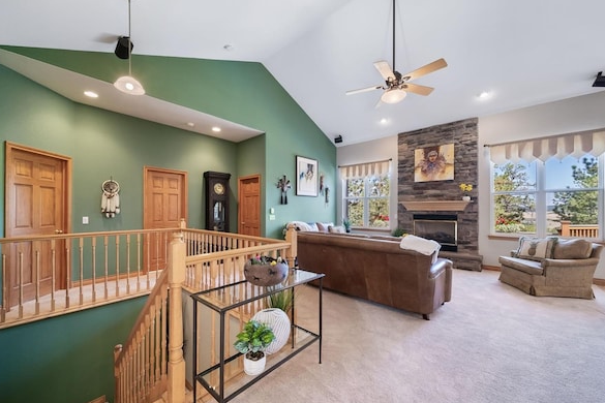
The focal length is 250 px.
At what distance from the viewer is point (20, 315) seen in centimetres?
259

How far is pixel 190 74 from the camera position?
417 cm

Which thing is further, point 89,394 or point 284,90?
point 284,90

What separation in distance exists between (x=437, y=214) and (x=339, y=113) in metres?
3.46

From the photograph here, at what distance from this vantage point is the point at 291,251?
2.47 meters

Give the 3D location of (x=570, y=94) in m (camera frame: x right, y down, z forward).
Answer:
(4.86, -1.95, 4.61)

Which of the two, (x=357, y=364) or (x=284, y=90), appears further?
(x=284, y=90)

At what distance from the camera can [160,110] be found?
4.21m

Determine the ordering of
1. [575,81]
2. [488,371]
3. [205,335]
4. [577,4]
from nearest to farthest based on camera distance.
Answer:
1. [488,371]
2. [205,335]
3. [577,4]
4. [575,81]

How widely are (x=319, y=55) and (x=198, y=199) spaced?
154 inches

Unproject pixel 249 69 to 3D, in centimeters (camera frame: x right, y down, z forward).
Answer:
(-111, -274, 513)

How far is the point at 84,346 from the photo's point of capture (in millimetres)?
3050

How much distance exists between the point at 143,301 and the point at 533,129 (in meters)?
7.60

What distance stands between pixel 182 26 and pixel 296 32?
71.6 inches

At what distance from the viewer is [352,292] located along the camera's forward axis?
353 centimetres

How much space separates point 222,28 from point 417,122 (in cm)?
480

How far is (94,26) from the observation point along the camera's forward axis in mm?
2669

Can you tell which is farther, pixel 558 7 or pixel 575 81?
pixel 575 81

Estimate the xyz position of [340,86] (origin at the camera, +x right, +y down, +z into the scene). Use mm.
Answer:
(833, -2547, 5486)

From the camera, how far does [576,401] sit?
1.75m

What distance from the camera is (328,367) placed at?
207 centimetres

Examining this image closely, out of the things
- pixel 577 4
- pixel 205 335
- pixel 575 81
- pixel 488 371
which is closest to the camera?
pixel 488 371

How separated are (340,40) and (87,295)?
5.65 m
